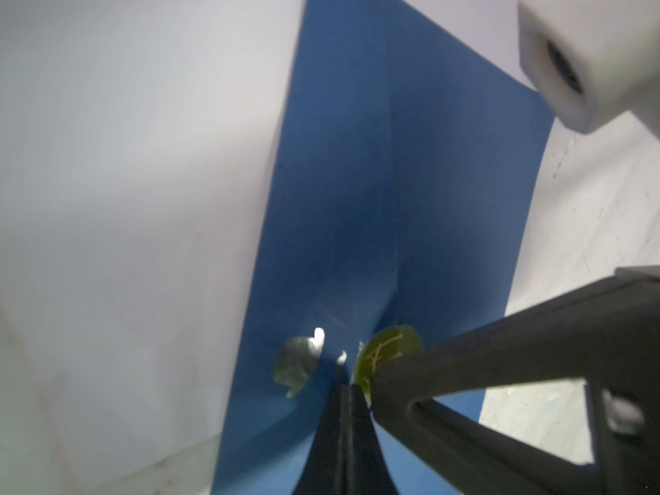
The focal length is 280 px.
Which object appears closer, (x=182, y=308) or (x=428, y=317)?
(x=182, y=308)

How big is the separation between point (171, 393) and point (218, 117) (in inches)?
2.82

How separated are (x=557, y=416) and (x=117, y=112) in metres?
0.226

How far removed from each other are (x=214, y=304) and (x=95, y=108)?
0.167ft

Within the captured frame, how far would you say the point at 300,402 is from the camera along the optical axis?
95 millimetres

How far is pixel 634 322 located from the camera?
0.151 feet

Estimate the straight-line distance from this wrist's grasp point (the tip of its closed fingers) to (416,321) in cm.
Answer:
3.7

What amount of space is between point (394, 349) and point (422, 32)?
103mm

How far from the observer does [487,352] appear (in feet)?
0.216

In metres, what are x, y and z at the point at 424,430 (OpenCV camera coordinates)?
(0.028, 0.050, 0.080)

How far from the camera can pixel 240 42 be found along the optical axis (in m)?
0.073

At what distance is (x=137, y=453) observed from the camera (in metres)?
0.080

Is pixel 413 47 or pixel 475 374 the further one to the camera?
pixel 413 47

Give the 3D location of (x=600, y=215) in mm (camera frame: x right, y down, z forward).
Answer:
(141, -16, 135)

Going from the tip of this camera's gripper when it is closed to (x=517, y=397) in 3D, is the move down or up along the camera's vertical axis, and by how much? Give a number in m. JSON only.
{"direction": "down", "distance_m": 0.021}

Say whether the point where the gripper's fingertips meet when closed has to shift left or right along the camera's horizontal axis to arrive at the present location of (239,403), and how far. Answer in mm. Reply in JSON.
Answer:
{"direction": "left", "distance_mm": 34}

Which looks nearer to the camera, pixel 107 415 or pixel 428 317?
pixel 107 415

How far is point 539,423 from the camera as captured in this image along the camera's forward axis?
5.63 inches

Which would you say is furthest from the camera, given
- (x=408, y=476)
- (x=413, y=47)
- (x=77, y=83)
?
(x=408, y=476)

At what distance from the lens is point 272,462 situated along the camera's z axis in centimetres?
9.4

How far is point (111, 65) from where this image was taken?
6.5cm

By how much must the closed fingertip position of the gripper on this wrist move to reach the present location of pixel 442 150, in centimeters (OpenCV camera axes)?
(3.5, -8.3, 0.3)

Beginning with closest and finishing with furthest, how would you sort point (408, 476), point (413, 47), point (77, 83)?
point (77, 83) → point (413, 47) → point (408, 476)

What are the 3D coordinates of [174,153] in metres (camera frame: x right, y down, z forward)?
(-0.039, -0.022, 0.072)

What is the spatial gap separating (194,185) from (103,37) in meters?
0.034

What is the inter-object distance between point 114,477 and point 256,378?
0.137 ft

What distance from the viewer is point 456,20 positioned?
9.3 centimetres
